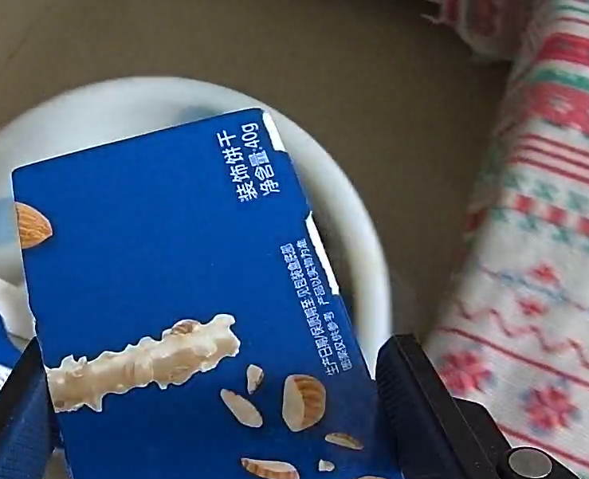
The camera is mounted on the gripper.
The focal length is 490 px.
distance camera to point <176, 240> (centimetres):
10.6
the white bin at <364, 224> z-depth (centimetres):
17.9
camera range to point <411, 454> (centimetres):
9.1
the blue biscuit box at <193, 335> depth from viewpoint (centimetres):
10.0
point <587, 26> distance from viewpoint (centimetres):
17.8
sensor-to-point <201, 278> distance (centimetres):
10.4
distance camera to point <507, 358> (centimetres):
14.7
